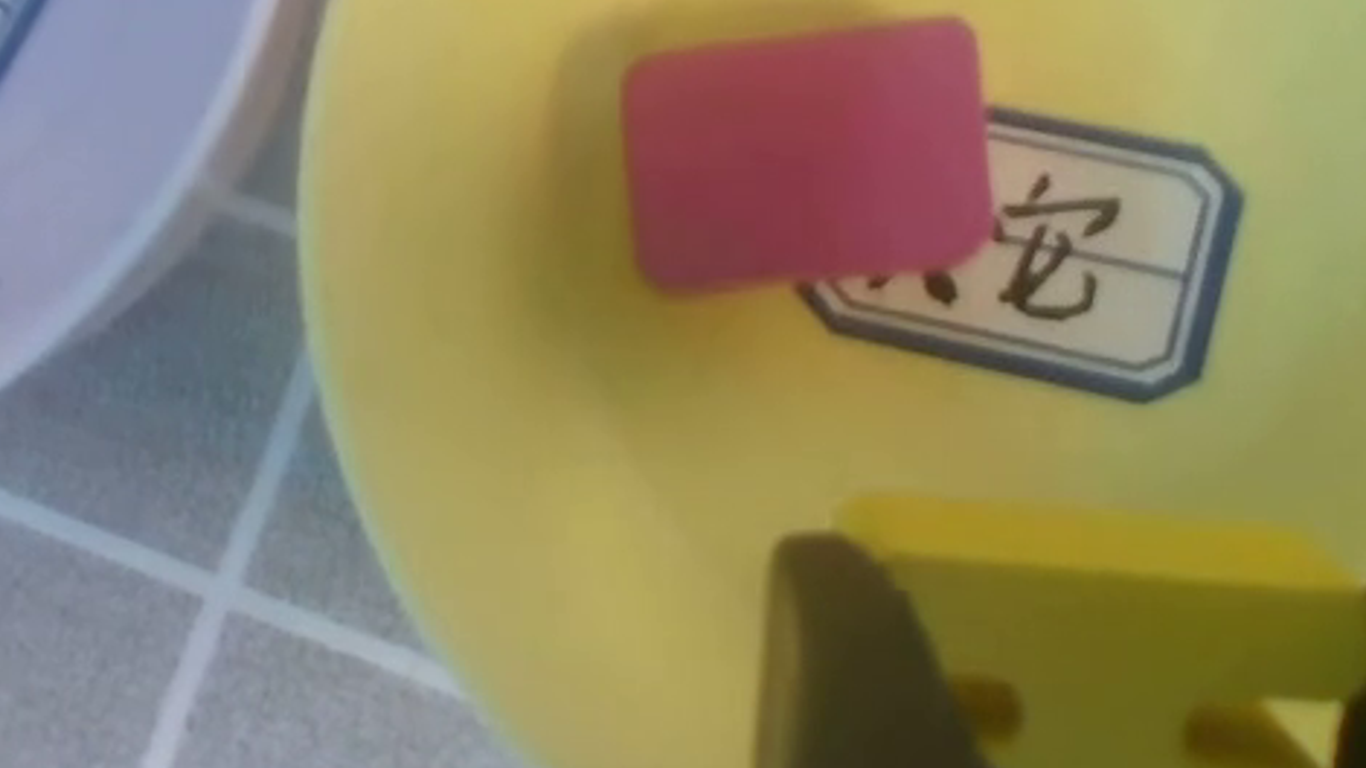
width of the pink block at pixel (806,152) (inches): 0.9
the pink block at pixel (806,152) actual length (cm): 3.3
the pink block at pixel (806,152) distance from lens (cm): 16.5
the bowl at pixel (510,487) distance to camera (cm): 15.8
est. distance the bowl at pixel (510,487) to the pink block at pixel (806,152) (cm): 4.2
